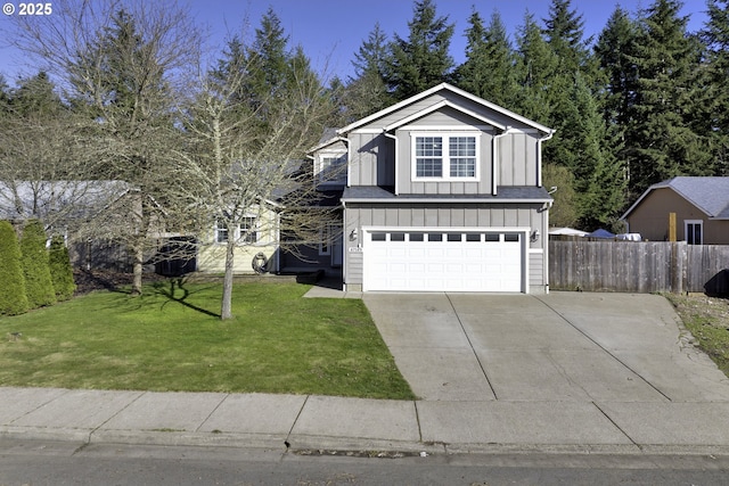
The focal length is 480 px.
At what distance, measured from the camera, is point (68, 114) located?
1466 centimetres

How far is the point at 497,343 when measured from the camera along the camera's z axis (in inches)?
378

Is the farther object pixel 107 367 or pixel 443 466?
pixel 107 367

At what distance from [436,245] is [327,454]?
10.5 m

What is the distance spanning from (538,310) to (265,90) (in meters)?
19.0

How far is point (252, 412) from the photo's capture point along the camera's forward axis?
594 cm

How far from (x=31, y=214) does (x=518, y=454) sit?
55.4 feet

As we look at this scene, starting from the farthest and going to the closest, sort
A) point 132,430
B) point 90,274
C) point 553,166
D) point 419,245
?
point 553,166 → point 90,274 → point 419,245 → point 132,430

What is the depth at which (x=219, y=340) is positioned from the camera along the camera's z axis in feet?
30.1

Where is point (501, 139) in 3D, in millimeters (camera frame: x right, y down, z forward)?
(4528, -3420, 15680)

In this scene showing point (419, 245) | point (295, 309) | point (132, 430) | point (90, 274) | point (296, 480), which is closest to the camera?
point (296, 480)

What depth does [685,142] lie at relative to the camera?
33.0 m

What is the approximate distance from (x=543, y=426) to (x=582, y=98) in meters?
31.9

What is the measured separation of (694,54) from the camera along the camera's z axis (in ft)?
117

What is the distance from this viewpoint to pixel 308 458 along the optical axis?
5.00 metres

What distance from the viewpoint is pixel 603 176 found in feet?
105

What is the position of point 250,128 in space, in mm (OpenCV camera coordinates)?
(-3611, -3629, 14992)

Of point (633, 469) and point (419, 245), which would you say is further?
point (419, 245)

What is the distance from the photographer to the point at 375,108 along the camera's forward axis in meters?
30.7

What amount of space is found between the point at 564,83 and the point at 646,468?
116 ft

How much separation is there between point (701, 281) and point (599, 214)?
18.6m

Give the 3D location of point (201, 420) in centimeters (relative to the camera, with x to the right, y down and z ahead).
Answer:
(-196, 213, 569)

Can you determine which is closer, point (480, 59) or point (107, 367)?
point (107, 367)
